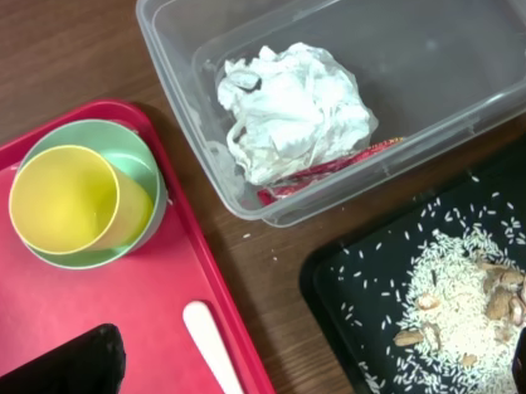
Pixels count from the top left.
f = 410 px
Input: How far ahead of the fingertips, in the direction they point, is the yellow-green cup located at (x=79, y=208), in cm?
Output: Approximately 21.9 cm.
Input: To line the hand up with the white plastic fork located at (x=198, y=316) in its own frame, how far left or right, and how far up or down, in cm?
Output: Shift 10.0 cm left and 15.9 cm down.
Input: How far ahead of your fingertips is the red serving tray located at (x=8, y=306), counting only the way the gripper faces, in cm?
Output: I'd say 20.5 cm.
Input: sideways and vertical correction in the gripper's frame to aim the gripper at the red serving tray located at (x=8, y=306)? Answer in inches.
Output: It's 10.6 in left and 6.3 in down.
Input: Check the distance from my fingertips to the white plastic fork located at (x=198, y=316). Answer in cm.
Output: Something like 26.9 cm.
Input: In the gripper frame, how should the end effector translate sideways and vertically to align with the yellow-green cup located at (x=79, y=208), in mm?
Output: Go 192 mm left and 72 mm down.
